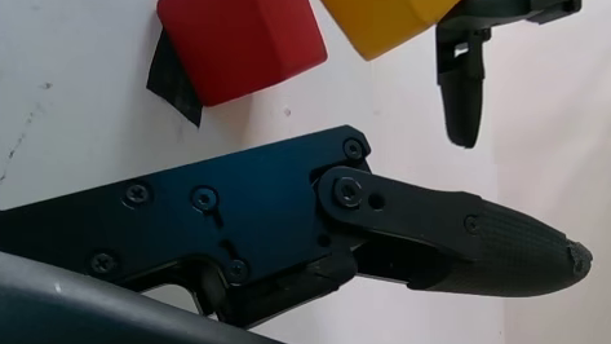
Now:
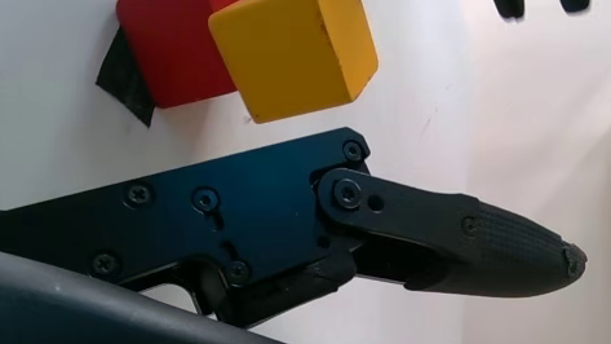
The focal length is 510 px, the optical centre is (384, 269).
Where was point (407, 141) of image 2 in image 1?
[436, 120]
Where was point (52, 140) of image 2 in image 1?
[111, 148]
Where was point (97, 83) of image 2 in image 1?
[147, 87]
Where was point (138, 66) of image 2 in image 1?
[183, 66]
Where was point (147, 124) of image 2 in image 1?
[197, 124]
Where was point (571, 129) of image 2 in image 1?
[597, 94]
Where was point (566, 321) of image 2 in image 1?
[606, 291]
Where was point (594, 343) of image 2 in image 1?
out of view
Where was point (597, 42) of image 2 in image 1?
out of view
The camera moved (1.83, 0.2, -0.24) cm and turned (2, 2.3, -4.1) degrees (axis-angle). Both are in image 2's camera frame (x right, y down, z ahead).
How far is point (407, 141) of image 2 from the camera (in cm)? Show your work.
Match in image 1: (436, 120)
Lens distortion: small
Corrected for the turn = (436, 120) rotated by (-2, -2.3, 4.1) degrees = (425, 143)
Parallax in x = 425 − 407 = 18 px
Pixels from centre = 425 − 384 = 41 px
Depth = (focal length × move right − pixels from centre × move ahead) / parallax = (510 × 1.83 − 41 × (-0.24)) / 18 = (933.3 − (-9.84)) / 18 = 943.14 / 18 = 52.4 cm
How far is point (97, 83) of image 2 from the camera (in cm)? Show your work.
Match in image 1: (147, 87)
Lens distortion: small
Corrected for the turn = (147, 87) rotated by (-2, -2.3, 4.1) degrees = (138, 86)
Parallax in x = 138 − 97 = 41 px
Pixels from centre = 138 − 384 = -246 px
Depth = (focal length × move right − pixels from centre × move ahead) / parallax = (510 × 1.83 − (-246) × (-0.24)) / 41 = (933.3 − 59.04) / 41 = 874.26 / 41 = 21.3 cm
